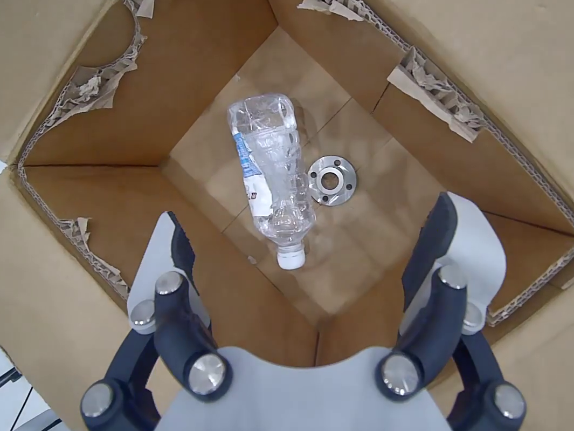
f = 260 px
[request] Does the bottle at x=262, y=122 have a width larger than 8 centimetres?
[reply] no
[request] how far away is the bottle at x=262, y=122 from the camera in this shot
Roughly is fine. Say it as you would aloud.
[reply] twenty-five centimetres
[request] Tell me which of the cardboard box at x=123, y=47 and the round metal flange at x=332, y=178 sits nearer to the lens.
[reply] the cardboard box
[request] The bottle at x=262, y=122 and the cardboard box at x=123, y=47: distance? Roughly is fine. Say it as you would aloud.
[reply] twelve centimetres
